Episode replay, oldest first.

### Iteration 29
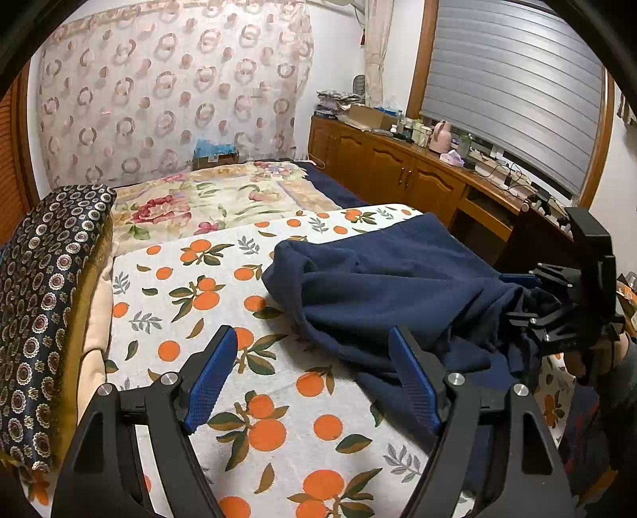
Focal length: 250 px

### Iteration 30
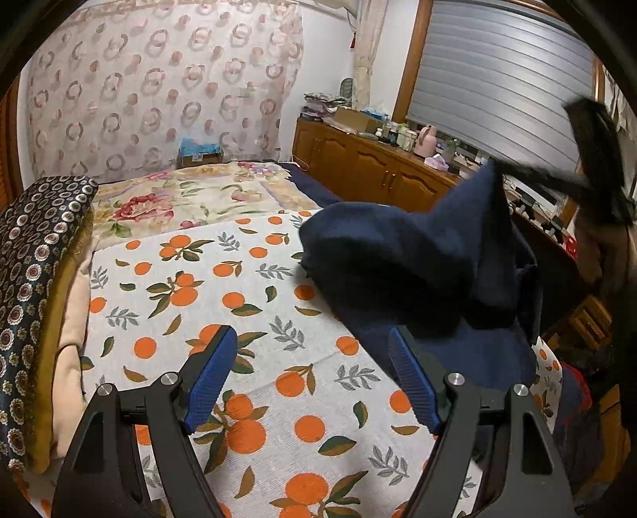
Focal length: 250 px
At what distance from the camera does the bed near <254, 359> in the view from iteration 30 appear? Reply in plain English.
Roughly 7.2 inches.
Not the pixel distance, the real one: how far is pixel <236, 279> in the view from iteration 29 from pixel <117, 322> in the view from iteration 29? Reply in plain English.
Estimated: 5.5 inches.
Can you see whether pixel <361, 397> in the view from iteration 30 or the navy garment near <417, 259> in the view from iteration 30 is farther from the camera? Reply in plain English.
I think the navy garment near <417, 259> in the view from iteration 30.
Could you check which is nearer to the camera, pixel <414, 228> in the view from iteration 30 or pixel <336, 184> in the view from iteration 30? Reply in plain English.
The closer one is pixel <414, 228> in the view from iteration 30.
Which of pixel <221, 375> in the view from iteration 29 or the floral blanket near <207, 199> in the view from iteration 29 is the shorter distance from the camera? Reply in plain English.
Looks like pixel <221, 375> in the view from iteration 29.
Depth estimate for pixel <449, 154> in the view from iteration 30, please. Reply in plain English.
54.6 inches.
